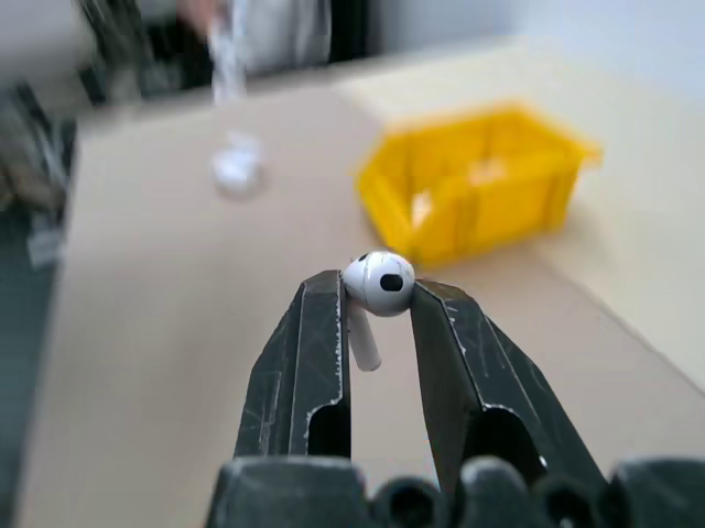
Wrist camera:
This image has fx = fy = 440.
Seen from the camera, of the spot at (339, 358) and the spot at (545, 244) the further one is the spot at (545, 244).
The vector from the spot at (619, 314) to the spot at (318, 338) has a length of 31.2 cm.
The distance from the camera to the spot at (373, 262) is 9.6 cm.
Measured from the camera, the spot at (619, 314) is 30.6 cm away.
